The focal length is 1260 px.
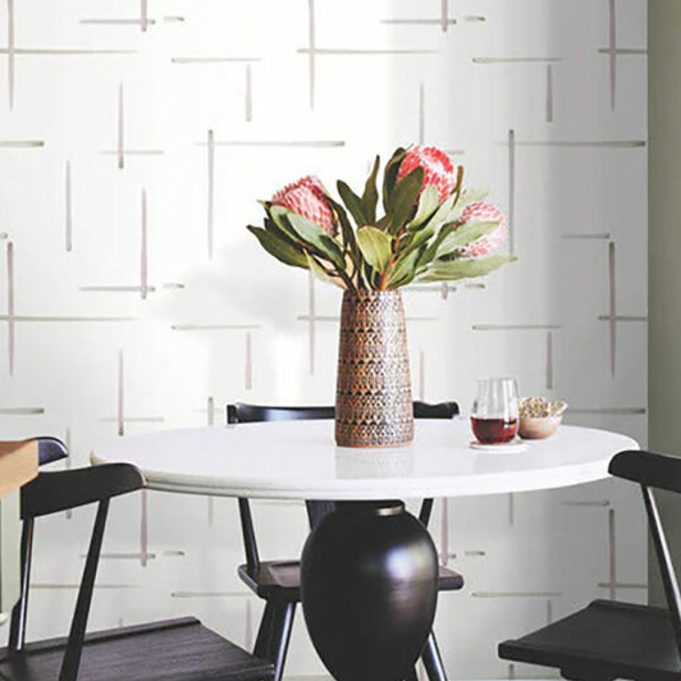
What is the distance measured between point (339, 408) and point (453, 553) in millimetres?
1159

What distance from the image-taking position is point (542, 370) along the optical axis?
3.25 metres

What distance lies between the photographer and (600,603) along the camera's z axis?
2365mm

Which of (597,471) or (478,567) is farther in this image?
(478,567)

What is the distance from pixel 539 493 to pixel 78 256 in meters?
1.33

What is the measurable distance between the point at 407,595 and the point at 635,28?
1755mm

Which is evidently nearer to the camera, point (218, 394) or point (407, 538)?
point (407, 538)

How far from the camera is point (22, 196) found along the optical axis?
127 inches

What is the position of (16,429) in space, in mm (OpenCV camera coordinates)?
(-827, 227, 3245)

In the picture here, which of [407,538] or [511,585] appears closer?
[407,538]

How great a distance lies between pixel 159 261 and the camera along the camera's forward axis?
10.6ft

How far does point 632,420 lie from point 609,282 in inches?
14.2

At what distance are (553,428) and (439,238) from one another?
1.44 ft

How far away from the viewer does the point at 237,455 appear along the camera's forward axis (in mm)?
2087

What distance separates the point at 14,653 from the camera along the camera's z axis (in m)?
2.11

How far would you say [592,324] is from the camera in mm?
3249

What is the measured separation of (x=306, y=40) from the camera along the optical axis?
3253mm

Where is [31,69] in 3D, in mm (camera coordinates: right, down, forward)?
(-776, -679, 3237)

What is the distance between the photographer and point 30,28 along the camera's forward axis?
3.24 m

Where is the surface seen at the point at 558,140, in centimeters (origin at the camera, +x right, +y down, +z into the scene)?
(56, -51, 326)

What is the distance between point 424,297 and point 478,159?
381 millimetres
